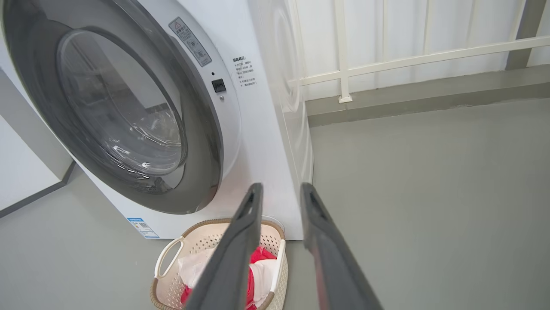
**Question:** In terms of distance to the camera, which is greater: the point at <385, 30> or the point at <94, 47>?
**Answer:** the point at <385, 30>

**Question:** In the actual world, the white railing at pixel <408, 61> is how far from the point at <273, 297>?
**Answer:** around 137.3 cm

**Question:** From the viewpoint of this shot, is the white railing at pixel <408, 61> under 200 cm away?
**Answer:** yes

